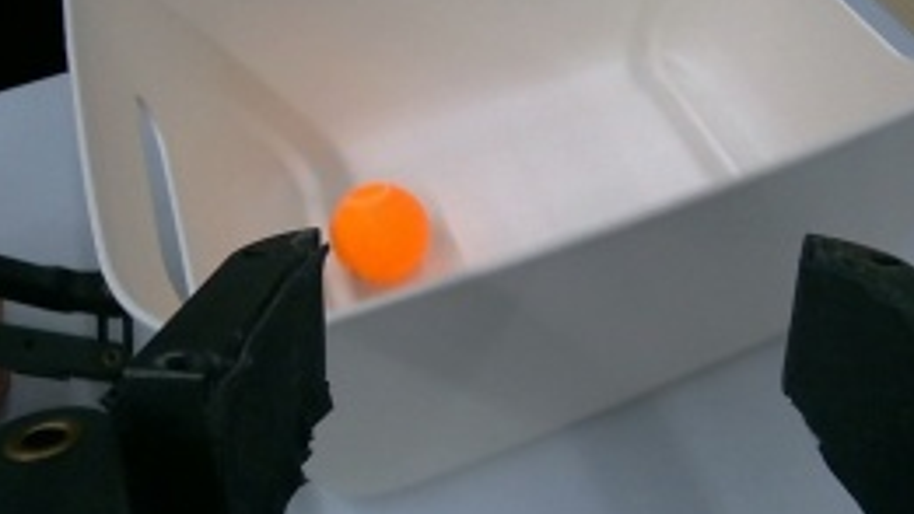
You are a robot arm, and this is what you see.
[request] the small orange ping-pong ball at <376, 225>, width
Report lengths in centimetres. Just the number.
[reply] 4.1
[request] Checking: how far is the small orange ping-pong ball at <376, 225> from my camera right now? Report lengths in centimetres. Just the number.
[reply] 30.0
